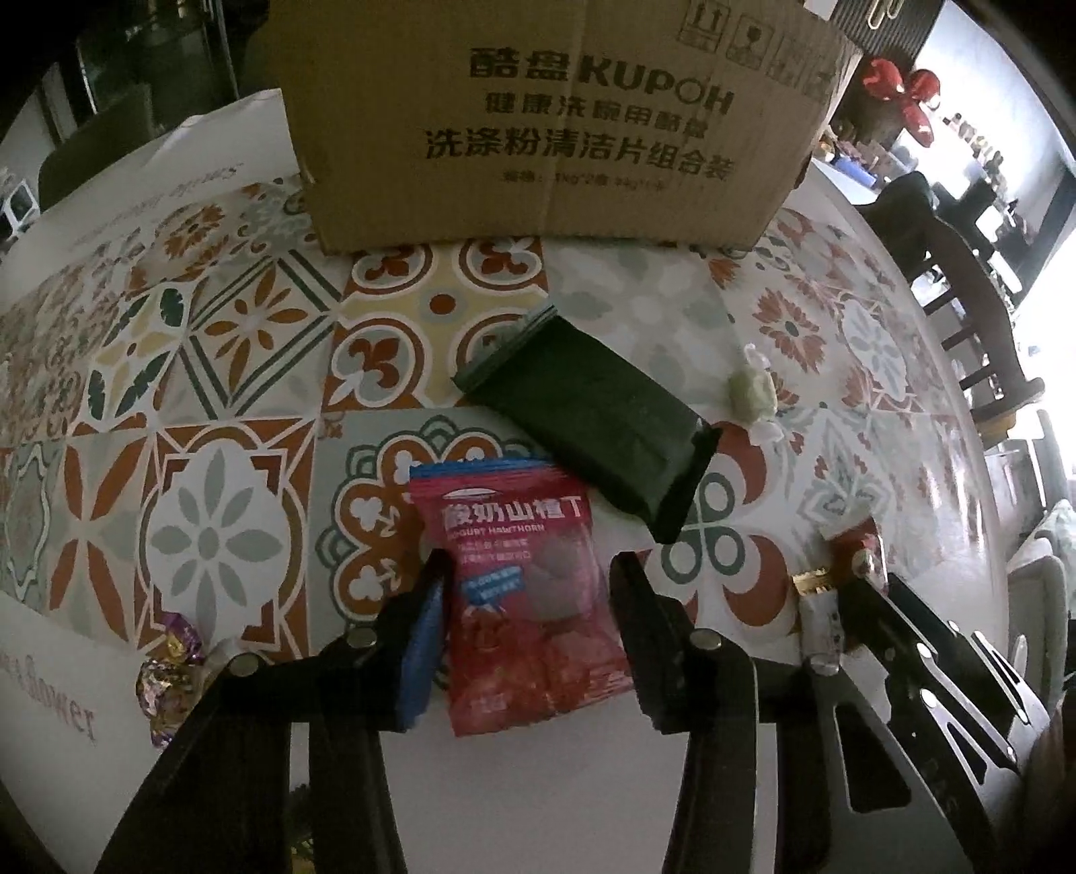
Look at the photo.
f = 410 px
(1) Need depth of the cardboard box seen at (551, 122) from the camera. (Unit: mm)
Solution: Around 117 mm.
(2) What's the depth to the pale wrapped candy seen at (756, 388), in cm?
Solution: I'd say 15.5 cm.
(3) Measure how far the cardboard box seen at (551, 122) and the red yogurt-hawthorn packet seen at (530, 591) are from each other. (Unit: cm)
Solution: I'd say 16.3 cm.
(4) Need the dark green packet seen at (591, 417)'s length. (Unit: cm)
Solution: I'd say 8.9 cm.
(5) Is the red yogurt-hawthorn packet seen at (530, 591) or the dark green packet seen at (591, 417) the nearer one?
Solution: the red yogurt-hawthorn packet
